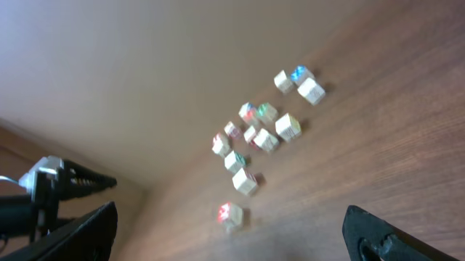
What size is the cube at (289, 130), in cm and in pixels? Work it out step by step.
Real size ≈ 4.0 cm
Edges: (281, 118), (294, 137)
Size in pixels = √((294 − 281)² + (137 − 118)²) = 23 px
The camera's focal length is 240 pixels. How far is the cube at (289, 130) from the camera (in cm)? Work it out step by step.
Depth = focal length × real size ÷ size in pixels = 240 × 4.0 ÷ 23 = 41.7 cm
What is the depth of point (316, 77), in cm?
45.9
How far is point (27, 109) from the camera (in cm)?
84.5
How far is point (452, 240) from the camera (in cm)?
17.8
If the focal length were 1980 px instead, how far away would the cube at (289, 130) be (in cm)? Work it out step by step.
Depth = focal length × real size ÷ size in pixels = 1980 × 4.0 ÷ 23 = 344.3 cm
